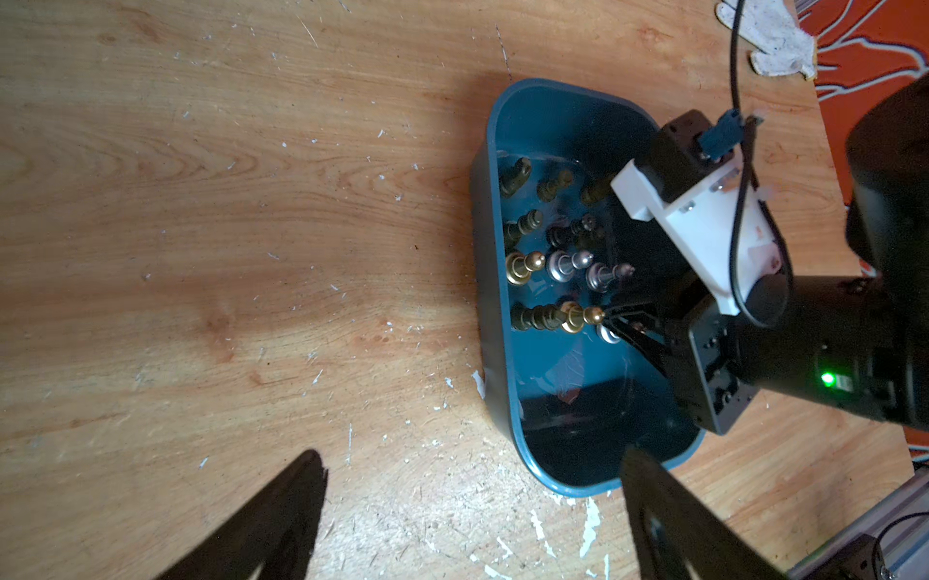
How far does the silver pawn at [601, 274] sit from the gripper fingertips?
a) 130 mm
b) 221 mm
b

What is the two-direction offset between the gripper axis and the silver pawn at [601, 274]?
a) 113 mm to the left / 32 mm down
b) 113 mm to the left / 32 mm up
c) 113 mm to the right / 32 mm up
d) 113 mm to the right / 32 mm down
d

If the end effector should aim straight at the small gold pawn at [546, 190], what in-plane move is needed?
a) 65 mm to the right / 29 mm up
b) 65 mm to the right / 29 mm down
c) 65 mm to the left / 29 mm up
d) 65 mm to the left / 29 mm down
a

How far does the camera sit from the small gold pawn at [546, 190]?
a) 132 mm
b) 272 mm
b

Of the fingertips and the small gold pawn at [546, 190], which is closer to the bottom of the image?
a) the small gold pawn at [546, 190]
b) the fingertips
b

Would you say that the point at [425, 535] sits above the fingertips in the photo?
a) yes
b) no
b

